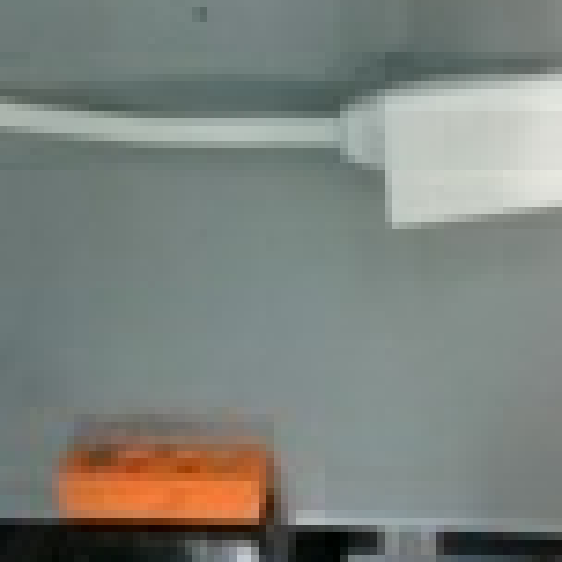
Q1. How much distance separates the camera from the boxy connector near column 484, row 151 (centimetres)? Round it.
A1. Roughly 24 centimetres.

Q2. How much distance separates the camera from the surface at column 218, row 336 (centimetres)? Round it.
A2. Roughly 30 centimetres.

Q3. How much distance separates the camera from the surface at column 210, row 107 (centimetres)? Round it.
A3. Roughly 27 centimetres.

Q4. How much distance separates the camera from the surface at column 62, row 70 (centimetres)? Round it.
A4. Roughly 27 centimetres.

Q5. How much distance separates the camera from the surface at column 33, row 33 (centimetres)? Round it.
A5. Roughly 27 centimetres.

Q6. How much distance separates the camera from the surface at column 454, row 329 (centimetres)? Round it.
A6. Roughly 29 centimetres.

